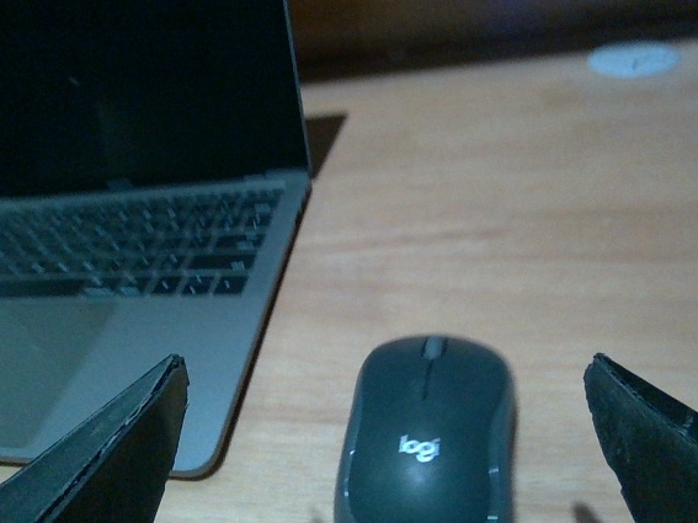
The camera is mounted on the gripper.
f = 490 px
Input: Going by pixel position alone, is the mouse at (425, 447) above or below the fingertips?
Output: Below.
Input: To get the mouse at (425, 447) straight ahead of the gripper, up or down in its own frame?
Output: Down.
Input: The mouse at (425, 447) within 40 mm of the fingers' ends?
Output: No.
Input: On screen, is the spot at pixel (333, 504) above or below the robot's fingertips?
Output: Below.
